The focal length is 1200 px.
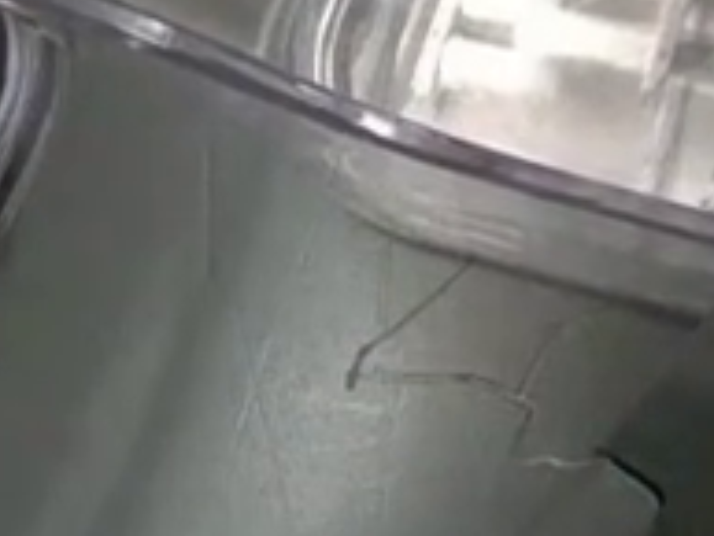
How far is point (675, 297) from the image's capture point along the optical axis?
177 mm

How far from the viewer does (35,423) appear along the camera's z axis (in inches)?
7.49

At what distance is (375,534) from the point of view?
17.9 centimetres

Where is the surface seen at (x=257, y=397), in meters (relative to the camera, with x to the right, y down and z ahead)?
(-0.013, 0.019, 0.185)

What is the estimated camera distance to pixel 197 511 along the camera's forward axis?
0.18m

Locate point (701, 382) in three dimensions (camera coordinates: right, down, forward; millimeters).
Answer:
(24, 8, 83)

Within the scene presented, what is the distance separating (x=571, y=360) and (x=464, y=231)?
0.03m

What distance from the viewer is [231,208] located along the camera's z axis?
19.2 cm

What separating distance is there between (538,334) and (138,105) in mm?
72

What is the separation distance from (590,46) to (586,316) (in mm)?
43

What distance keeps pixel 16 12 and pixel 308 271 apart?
0.06 m

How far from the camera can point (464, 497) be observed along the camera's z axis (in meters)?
0.18

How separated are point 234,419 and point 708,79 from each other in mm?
88

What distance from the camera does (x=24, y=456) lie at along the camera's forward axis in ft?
0.62

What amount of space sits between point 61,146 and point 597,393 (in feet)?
0.30

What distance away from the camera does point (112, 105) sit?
0.20 meters

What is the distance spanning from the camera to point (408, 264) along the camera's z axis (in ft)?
0.61

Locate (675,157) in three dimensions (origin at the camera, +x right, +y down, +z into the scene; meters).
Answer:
(0.049, -0.017, 0.181)
